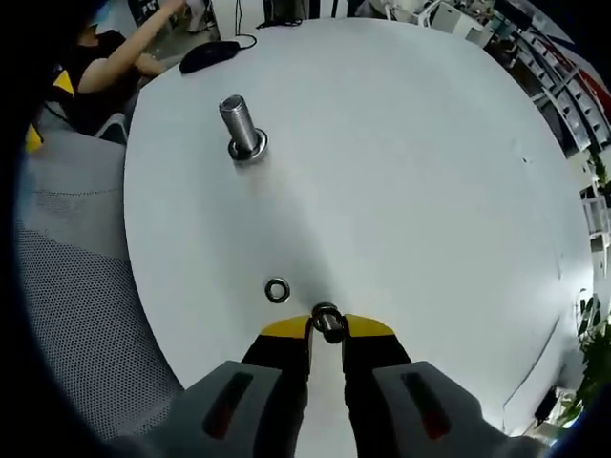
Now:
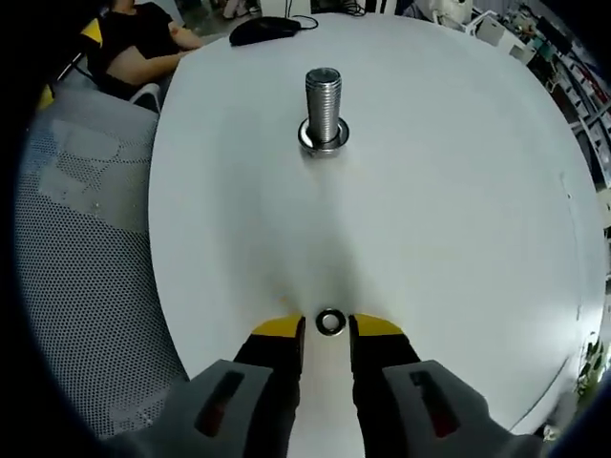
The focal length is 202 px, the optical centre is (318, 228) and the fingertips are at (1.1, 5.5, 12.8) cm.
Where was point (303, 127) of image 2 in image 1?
[233, 142]
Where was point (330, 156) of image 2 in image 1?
[256, 162]
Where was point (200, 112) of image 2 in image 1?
[159, 138]
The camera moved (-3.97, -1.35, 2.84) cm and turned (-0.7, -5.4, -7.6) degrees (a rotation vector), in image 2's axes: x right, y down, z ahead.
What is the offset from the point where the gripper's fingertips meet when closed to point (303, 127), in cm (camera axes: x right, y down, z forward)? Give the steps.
Match in image 1: (233, 142)
Lens distortion: too large to triangulate
Depth ≈ 13.6 cm
Right of the camera ≈ -1.1 cm
Down from the camera ≈ -7.5 cm
Offset = (right, down, depth) - fingertips = (-1.1, -7.5, 13.6) - (1.1, 5.5, 12.8) = (-2.2, -13.0, 0.8) cm
Between the fingers? no
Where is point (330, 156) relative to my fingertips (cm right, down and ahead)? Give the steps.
Match in image 1: (256, 162)
Lens distortion: too large to triangulate
Depth ≈ 14.7 cm
Right of the camera ≈ 0.9 cm
Down from the camera ≈ -5.5 cm
Offset = (right, down, depth) - fingertips = (0.9, -5.5, 14.7) - (1.1, 5.5, 12.8) = (-0.2, -11.0, 1.9) cm
Between the fingers? no
